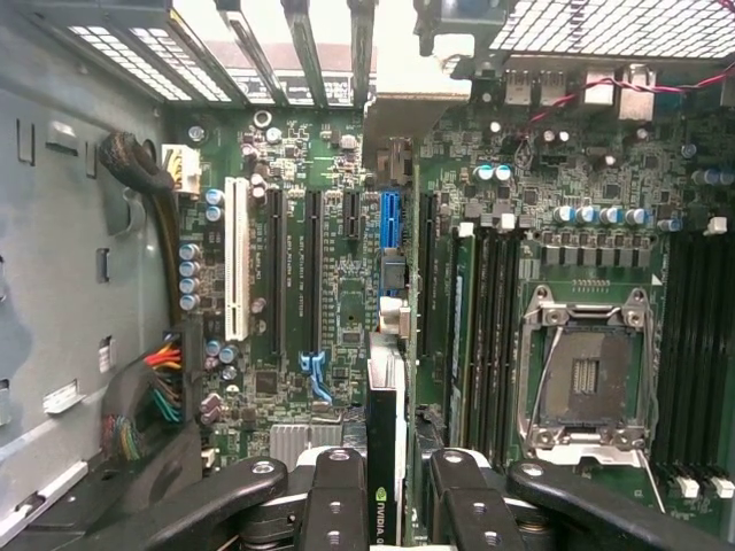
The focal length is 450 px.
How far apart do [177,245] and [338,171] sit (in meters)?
0.097

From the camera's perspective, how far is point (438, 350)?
25.6 cm

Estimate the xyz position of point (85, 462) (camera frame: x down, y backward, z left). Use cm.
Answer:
(7.2, -17.8, 11.2)

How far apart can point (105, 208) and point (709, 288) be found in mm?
314

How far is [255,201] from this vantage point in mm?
245

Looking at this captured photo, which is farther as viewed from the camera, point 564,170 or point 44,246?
point 564,170

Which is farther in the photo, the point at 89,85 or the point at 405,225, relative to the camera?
the point at 405,225

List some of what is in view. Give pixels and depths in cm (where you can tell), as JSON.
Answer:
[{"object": "open CPU socket", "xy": [587, 383], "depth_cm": 25.9}, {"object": "gpu", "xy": [387, 425]}]

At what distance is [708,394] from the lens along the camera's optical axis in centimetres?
26.1

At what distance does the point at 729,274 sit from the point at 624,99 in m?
0.122

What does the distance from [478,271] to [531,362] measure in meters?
0.061

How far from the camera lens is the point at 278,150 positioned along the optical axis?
0.246 meters

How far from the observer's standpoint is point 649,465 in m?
0.265

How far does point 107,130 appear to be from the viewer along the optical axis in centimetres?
19.0

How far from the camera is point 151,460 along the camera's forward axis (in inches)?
7.42

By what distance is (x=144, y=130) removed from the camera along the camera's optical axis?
0.727 feet

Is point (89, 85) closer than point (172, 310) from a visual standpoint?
Yes

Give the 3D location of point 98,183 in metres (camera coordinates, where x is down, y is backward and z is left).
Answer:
(-0.041, -0.186, 0.111)
